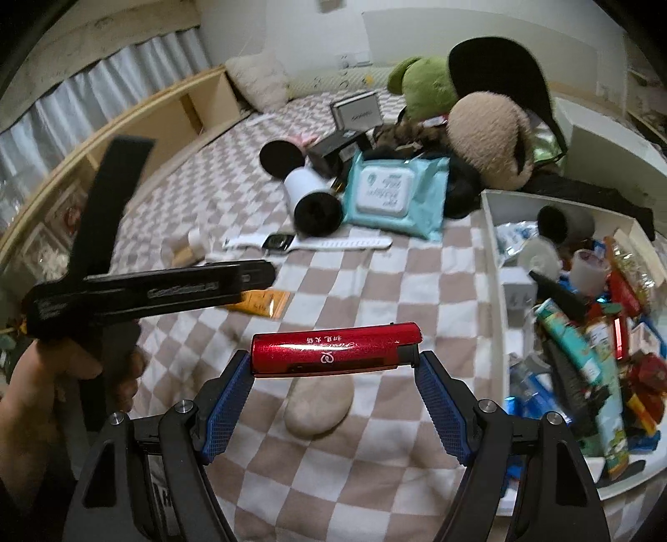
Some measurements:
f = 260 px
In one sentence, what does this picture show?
Two black gripper jaws hold a shiny red cylindrical object over a checkered bed covering, with a watch, a teal wipes-style packet, plush toys and a full white tray around it.
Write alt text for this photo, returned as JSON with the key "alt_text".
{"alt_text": "A black gripper holds a shiny red cylinder above a checkered cloth scattered with small items, beside a white tray full of clutter."}
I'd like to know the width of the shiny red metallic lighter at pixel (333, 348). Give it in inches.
Approx. 0.8 inches
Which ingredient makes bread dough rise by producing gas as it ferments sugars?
Yeast
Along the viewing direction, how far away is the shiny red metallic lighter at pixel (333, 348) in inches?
Approx. 4.4 inches
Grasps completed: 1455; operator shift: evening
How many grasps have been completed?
1455 grasps have been completed.
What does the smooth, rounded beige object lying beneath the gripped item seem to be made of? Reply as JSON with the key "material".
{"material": "stone"}
